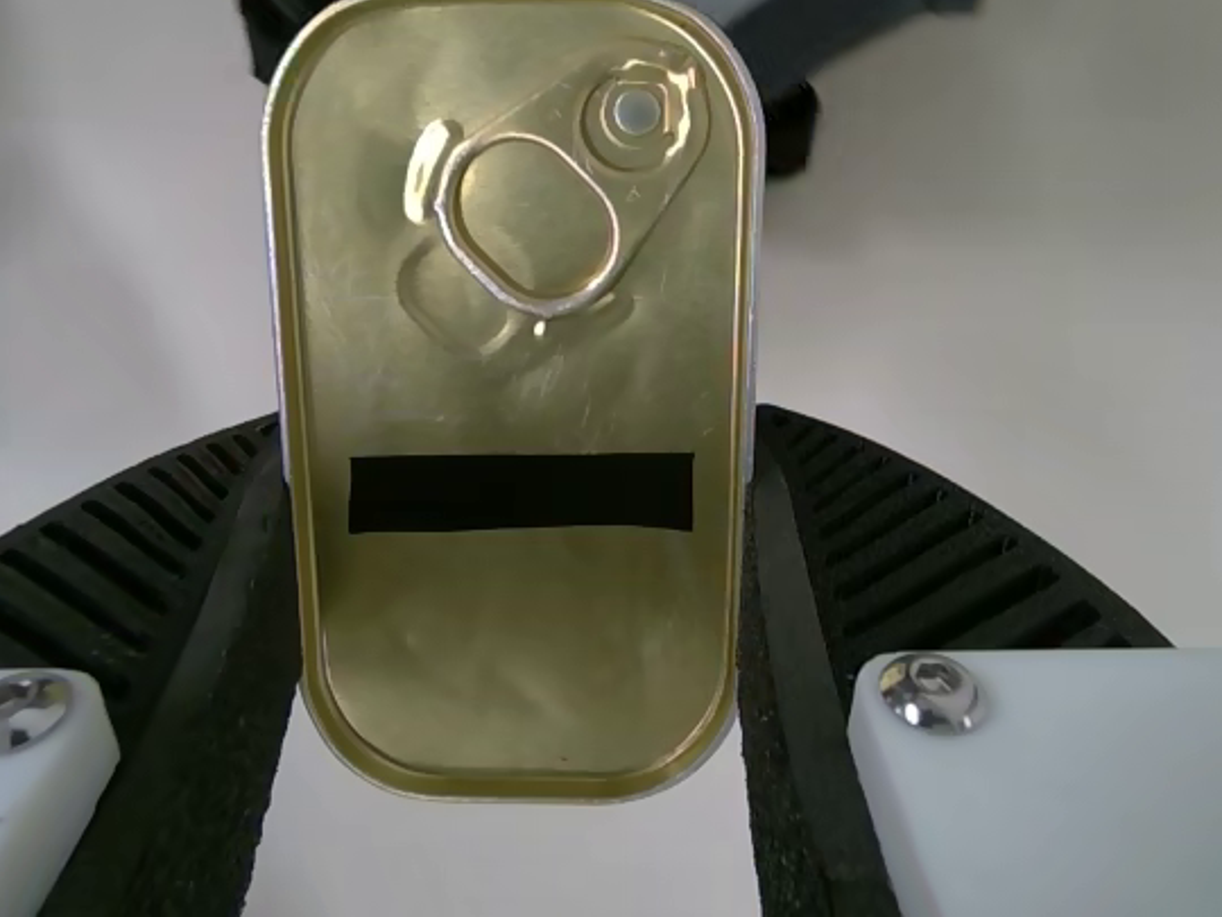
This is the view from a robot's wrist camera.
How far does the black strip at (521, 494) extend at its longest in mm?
approx. 39 millimeters
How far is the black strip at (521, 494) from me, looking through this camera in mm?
approx. 101 millimeters
